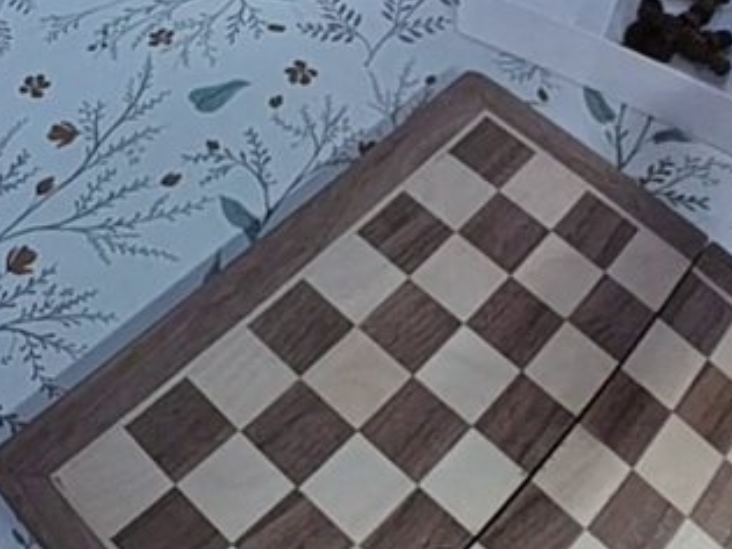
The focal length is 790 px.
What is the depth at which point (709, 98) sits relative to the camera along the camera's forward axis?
0.380 m

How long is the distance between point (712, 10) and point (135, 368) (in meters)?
0.394

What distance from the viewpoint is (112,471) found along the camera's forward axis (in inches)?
10.63

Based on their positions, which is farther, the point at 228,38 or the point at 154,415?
the point at 228,38

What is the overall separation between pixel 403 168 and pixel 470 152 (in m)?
0.033

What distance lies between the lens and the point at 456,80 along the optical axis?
14.82 inches

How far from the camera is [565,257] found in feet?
1.087

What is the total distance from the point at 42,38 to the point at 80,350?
194 millimetres

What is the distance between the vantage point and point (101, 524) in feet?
0.853

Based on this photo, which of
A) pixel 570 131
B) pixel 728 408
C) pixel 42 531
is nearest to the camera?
pixel 42 531

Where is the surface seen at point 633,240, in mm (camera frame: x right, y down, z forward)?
(118, -13, 339)

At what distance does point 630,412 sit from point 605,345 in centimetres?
3.0

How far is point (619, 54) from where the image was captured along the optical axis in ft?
1.269

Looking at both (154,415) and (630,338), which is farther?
(630,338)

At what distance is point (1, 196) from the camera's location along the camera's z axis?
1.145ft

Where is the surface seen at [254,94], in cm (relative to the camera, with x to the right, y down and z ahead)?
(-5.6, -9.1, 39.2)

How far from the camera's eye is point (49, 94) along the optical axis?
38.2 cm

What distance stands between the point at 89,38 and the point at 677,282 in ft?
1.069

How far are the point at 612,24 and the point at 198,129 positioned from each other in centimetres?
25.2

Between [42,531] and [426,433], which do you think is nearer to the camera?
[42,531]

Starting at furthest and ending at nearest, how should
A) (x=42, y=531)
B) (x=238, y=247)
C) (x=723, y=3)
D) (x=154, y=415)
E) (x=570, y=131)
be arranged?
(x=723, y=3) → (x=570, y=131) → (x=238, y=247) → (x=154, y=415) → (x=42, y=531)

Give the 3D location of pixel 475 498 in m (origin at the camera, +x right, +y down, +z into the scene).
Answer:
(0.040, 0.081, 0.278)

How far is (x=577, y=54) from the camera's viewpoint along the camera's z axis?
0.399 meters
